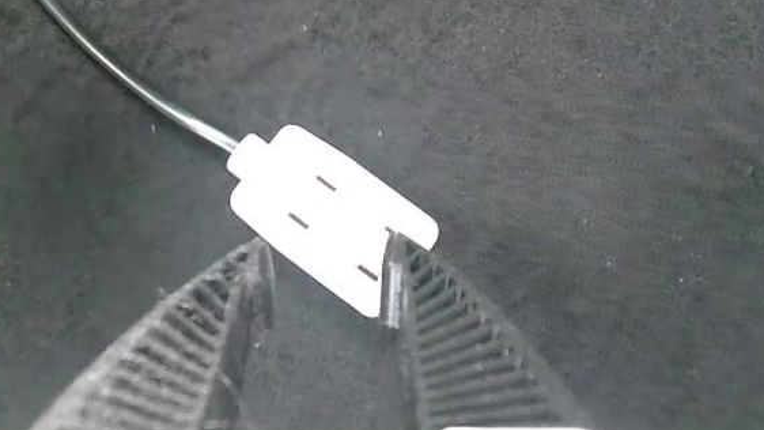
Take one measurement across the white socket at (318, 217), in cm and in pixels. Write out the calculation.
True span ≈ 3.2 cm
Edges: (288, 259), (358, 163)
Apparent span = √((358 − 288)² + (259 − 163)²) = 119 px
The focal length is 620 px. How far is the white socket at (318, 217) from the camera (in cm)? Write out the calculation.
Depth = focal length × true span ÷ apparent span = 620 × 3.2 ÷ 119 = 16.7 cm
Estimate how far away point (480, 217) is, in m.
0.176
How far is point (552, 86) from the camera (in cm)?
18.3
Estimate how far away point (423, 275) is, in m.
0.118
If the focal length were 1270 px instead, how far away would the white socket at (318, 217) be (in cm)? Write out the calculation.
Depth = focal length × true span ÷ apparent span = 1270 × 3.2 ÷ 119 = 34.2 cm
